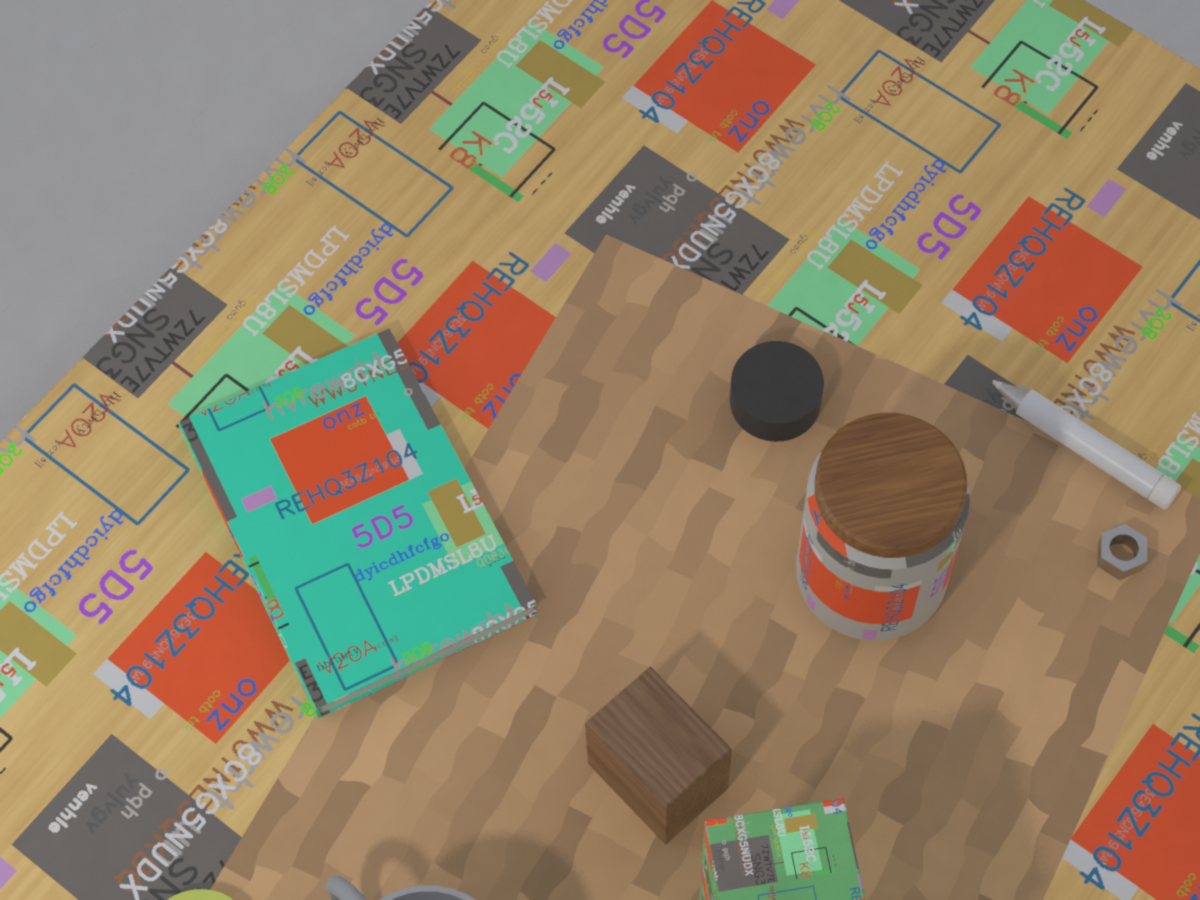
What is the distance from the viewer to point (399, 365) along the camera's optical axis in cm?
141.2

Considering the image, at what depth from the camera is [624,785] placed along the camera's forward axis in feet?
4.204

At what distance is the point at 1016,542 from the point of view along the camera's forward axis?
4.503 ft

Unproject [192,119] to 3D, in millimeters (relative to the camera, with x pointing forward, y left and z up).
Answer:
(2537, 433, 351)

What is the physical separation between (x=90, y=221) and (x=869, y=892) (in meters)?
1.456

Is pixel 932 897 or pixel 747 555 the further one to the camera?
pixel 747 555

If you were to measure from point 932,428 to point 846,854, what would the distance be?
0.253 meters

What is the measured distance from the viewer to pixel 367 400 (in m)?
1.403

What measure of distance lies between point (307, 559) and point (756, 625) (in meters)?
0.258

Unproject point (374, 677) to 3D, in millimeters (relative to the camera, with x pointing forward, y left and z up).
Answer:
(1328, 125, -126)

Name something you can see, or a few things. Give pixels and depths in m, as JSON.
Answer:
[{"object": "block", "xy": [658, 755], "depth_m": 1.248}, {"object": "cap", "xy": [776, 391], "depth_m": 1.390}]

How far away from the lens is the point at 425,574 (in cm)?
135.4

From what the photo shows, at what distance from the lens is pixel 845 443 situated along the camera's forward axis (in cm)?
125.8

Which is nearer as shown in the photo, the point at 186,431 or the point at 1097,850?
the point at 1097,850

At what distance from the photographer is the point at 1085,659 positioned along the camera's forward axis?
1.341 m

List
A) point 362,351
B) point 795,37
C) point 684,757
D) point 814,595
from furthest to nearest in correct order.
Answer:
point 795,37
point 362,351
point 814,595
point 684,757

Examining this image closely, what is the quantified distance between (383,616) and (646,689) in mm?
170

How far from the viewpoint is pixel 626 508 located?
1386 millimetres
